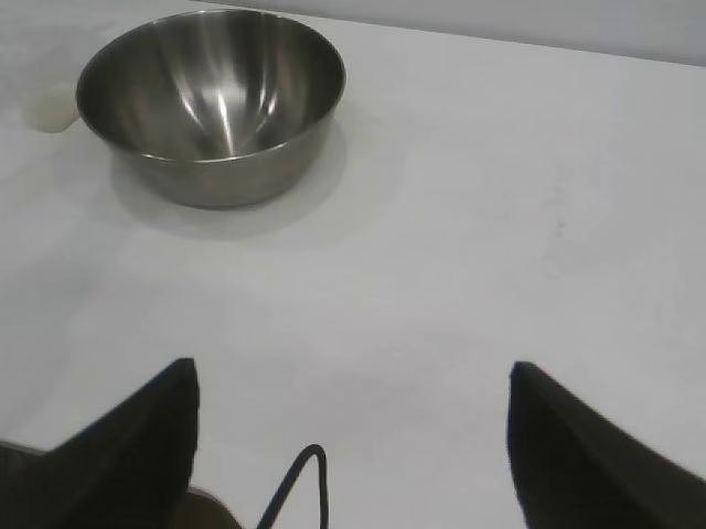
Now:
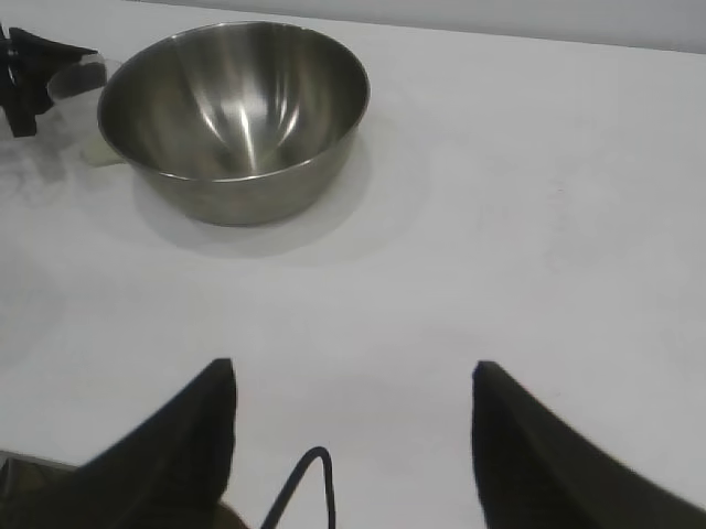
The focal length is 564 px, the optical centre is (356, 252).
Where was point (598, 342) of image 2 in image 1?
[591, 348]
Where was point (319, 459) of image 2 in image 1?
[314, 457]
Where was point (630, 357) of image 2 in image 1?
[622, 365]
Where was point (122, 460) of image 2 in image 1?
on the gripper
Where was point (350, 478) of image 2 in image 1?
[341, 478]
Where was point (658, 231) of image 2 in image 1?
[653, 241]
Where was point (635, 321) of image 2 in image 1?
[629, 329]
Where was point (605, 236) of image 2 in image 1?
[600, 244]
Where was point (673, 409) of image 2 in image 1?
[663, 417]
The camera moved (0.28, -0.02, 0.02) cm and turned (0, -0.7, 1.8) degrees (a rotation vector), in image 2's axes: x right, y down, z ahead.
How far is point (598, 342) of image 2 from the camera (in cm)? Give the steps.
In image 1: (591, 348)
Lens distortion: small
With the camera's turn undone = (591, 348) rotated by (0, 0.7, -1.8) degrees = (602, 341)
Parallax in x = 602 − 598 = 4 px, too small to triangulate
Estimated depth ≈ 38.2 cm
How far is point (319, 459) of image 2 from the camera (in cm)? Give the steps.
In image 1: (314, 457)
Lens distortion: small
With the camera's turn undone = (314, 457) rotated by (0, 0.7, -1.8) degrees = (327, 458)
Parallax in x = 327 − 319 = 8 px, too small to triangulate
Estimated depth ≈ 33.4 cm
